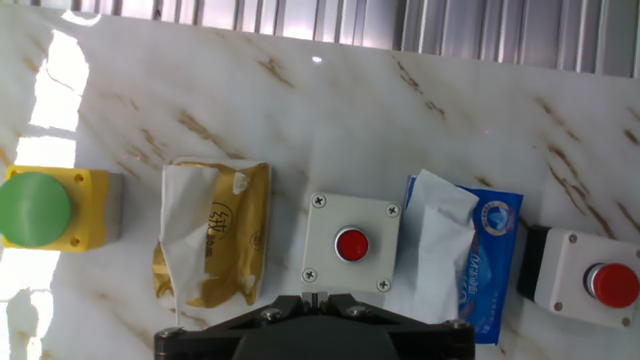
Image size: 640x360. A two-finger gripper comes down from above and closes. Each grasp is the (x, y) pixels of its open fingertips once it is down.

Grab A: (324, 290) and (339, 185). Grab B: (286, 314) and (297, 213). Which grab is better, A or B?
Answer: A

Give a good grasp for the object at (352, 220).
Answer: [[296, 233], [402, 247]]

